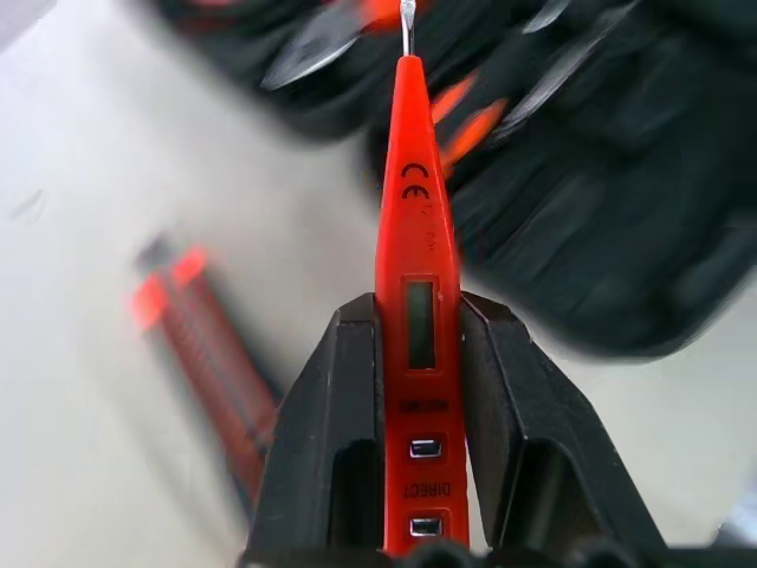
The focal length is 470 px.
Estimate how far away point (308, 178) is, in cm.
20.0
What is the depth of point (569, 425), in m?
0.061
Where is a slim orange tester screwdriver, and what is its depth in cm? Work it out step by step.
Pixel: (411, 226)
Opposite edges: (375, 278), (458, 275)
Span in the image = √((458 - 375)² + (278 - 275)²) = 83 px
Real span ≈ 1.6 cm
Distance = focal length × real span / span in the image = 470 × 1.6 / 83 = 9.1 cm
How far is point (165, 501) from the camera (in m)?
0.171
